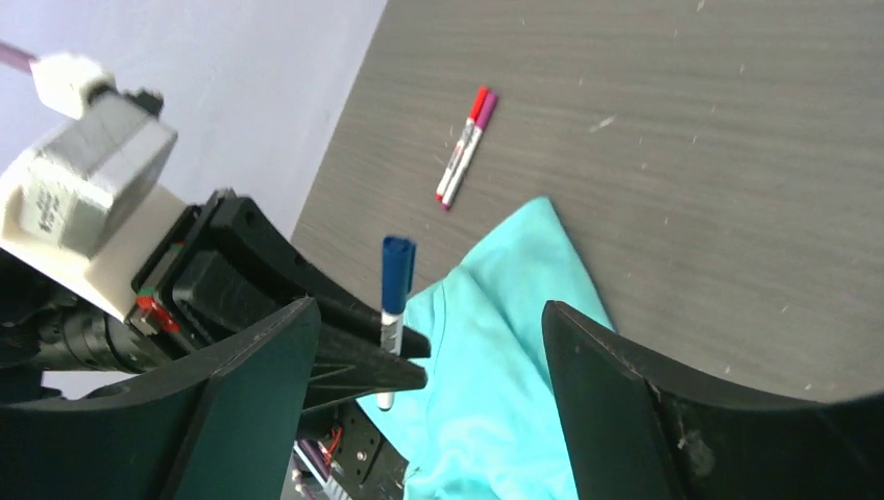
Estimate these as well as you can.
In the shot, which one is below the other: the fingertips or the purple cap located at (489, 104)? The fingertips.
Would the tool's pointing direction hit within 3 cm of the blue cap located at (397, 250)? Yes.
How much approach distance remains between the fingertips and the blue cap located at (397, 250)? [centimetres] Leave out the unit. 3.3
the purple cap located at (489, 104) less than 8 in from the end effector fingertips No.
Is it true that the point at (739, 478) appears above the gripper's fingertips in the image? No.
